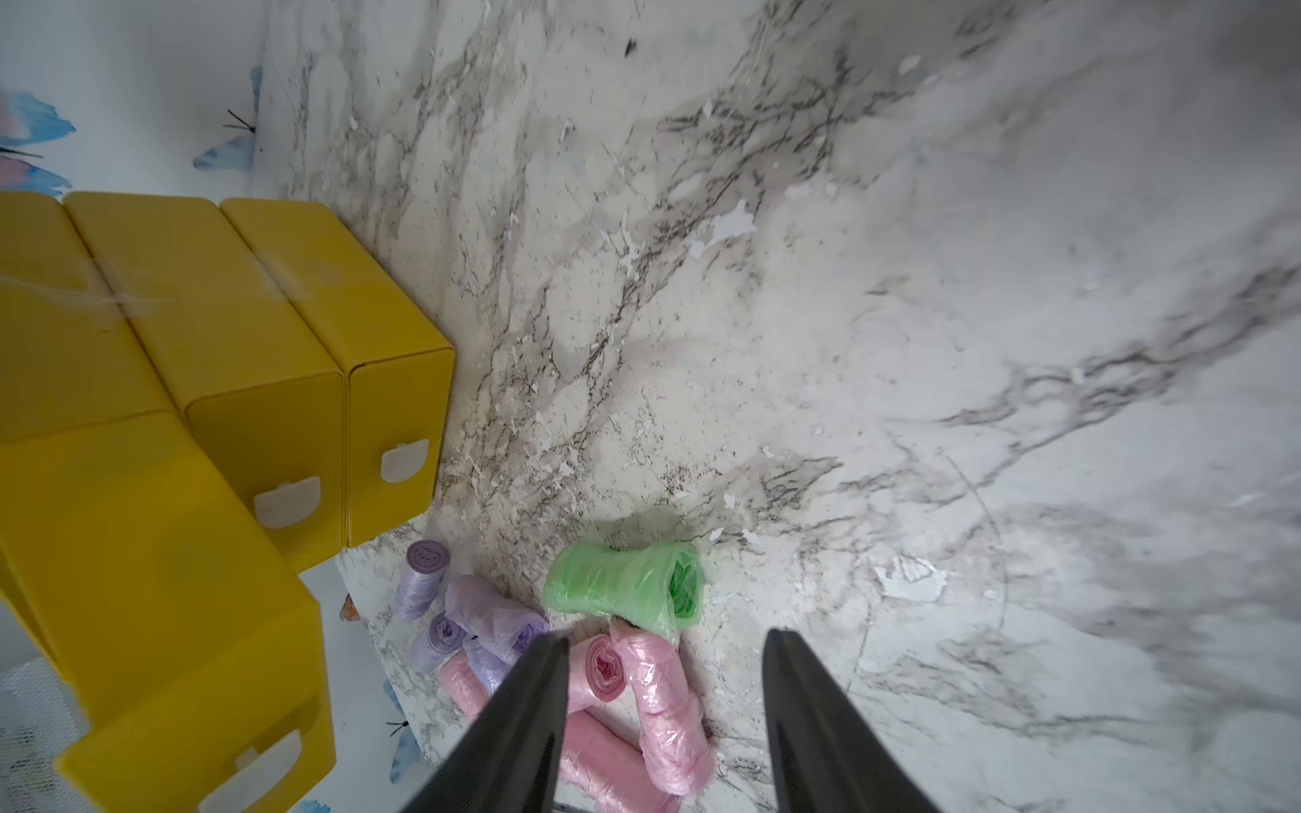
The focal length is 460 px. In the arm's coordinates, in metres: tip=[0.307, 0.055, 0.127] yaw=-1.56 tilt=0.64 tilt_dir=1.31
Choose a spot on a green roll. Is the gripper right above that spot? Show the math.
Green roll: at (644, 585)
Going straight down, the gripper lands at: (829, 457)
Gap right in the picture ≈ -0.074 m
Gap up in the picture ≈ -0.073 m
Picture right, in the arm's axes = (cos(yaw), sin(yaw)) = (cos(-1.56), sin(-1.56)) = (0.011, -1.000)
Picture up, in the arm's axes = (-sin(yaw), cos(yaw)) = (1.000, 0.011)
Move = gap right × picture right + gap up × picture up = -0.074 × (0.011, -1.000) + (-0.073) × (1.000, 0.011) = (-0.074, 0.073) m
Target = tip + move = (0.307, 0.055) + (-0.074, 0.073) = (0.233, 0.128) m
Distance to move = √((-0.074)² + 0.073²) = 0.104 m
Lined up (within 0.02 m)? 0.104 ≥ 0.02, so no
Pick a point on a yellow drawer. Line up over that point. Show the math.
Yellow drawer: at (395, 357)
Going straight down, the gripper lands at: (829, 457)
Gap right in the picture ≈ -0.270 m
Gap up in the picture ≈ 0.013 m
Picture right, in the arm's axes = (cos(yaw), sin(yaw)) = (cos(-1.56), sin(-1.56)) = (0.011, -1.000)
Picture up, in the arm's axes = (-sin(yaw), cos(yaw)) = (1.000, 0.011)
Move = gap right × picture right + gap up × picture up = -0.270 × (0.011, -1.000) + 0.013 × (1.000, 0.011) = (0.010, 0.270) m
Target = tip + move = (0.307, 0.055) + (0.010, 0.270) = (0.317, 0.325) m
Distance to move = √(0.010² + 0.270²) = 0.270 m
Lined up to begin with (within 0.02 m)? 0.270 ≥ 0.02, so no
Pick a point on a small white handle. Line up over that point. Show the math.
Small white handle: at (404, 459)
Going straight down, the gripper lands at: (829, 457)
Gap right in the picture ≈ -0.305 m
Gap up in the picture ≈ -0.068 m
Picture right, in the arm's axes = (cos(yaw), sin(yaw)) = (cos(-1.56), sin(-1.56)) = (0.011, -1.000)
Picture up, in the arm's axes = (-sin(yaw), cos(yaw)) = (1.000, 0.011)
Move = gap right × picture right + gap up × picture up = -0.305 × (0.011, -1.000) + (-0.068) × (1.000, 0.011) = (-0.071, 0.304) m
Target = tip + move = (0.307, 0.055) + (-0.071, 0.304) = (0.236, 0.359) m
Distance to move = √((-0.071)² + 0.304²) = 0.312 m
Lined up to begin with (within 0.02 m)? 0.312 ≥ 0.02, so no
